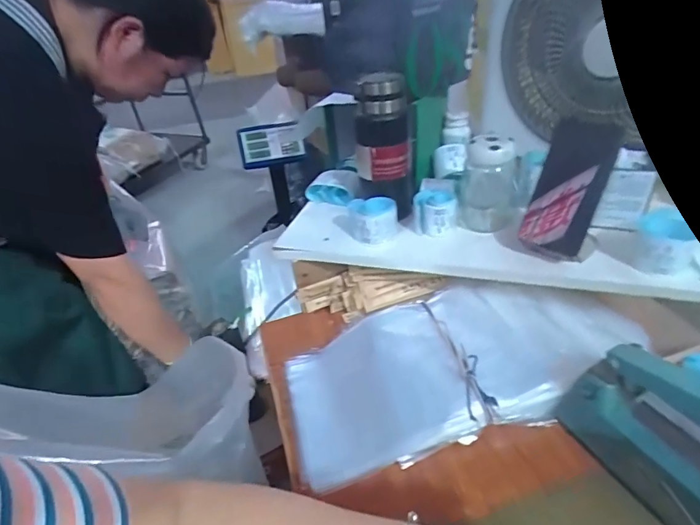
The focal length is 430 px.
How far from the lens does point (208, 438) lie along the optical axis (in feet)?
1.578

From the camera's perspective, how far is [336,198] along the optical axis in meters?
0.744

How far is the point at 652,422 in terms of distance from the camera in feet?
1.367

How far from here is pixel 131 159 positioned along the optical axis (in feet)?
6.790

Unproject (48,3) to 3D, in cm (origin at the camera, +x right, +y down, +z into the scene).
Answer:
(-43.9, -37.7, 62.5)

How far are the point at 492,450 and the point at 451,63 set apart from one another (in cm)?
56.0

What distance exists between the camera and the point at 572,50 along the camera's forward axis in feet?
2.003

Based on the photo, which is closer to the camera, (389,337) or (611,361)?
(611,361)

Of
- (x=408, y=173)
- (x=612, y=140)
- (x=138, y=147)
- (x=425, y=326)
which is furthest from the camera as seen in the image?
(x=138, y=147)

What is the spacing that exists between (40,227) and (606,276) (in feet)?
2.800

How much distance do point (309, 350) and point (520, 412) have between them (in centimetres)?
29.1

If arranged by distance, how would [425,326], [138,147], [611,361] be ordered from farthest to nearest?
[138,147] > [425,326] > [611,361]

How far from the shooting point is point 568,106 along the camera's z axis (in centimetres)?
66.7

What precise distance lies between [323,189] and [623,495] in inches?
22.34

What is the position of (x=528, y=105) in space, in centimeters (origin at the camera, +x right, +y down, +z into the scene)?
(29.8, -26.3, 72.0)

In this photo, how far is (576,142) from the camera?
1.746 feet

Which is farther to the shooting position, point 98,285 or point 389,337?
point 98,285

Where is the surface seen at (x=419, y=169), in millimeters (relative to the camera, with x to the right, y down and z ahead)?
(113, -151, 701)

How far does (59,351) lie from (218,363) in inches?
20.39

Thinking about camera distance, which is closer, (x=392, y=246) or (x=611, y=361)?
(x=611, y=361)

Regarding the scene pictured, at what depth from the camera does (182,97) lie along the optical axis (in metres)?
2.272

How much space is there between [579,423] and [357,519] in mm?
310

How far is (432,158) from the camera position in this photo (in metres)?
0.735
